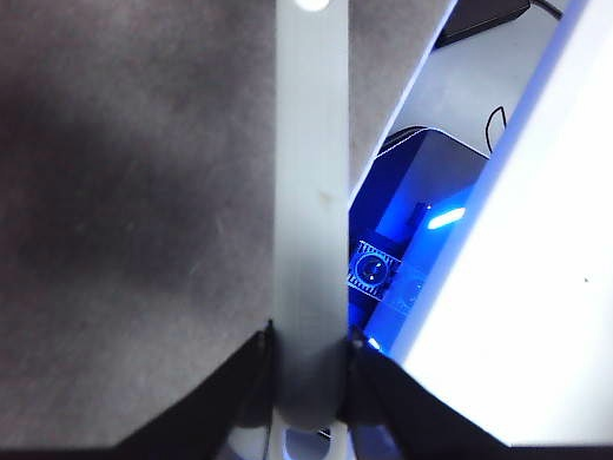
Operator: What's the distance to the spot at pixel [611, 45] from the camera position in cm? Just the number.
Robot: 23.3
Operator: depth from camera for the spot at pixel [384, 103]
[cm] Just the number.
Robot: 22.5
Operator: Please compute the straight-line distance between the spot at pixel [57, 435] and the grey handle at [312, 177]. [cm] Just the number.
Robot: 15.8
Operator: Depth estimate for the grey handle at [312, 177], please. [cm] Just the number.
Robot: 11.8
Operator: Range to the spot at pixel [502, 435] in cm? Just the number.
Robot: 22.2
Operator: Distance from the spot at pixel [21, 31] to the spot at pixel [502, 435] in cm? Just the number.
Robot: 25.2
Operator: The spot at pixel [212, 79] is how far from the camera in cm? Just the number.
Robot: 21.7
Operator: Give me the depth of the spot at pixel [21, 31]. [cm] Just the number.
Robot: 21.0
